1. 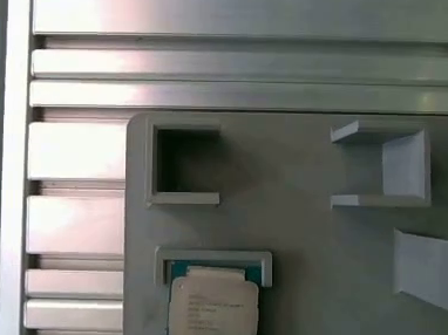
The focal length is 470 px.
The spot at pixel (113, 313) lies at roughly twenty-four centimetres from the camera.
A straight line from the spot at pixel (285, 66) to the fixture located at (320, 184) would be seven centimetres long.
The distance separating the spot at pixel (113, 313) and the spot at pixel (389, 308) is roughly fifteen centimetres.
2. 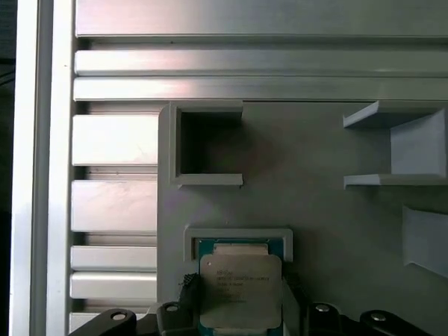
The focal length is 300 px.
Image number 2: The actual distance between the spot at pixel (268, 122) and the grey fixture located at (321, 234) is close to seven centimetres.
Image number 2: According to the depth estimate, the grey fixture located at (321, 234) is seventeen centimetres from the camera.
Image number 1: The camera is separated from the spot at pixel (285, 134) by twenty-five centimetres.
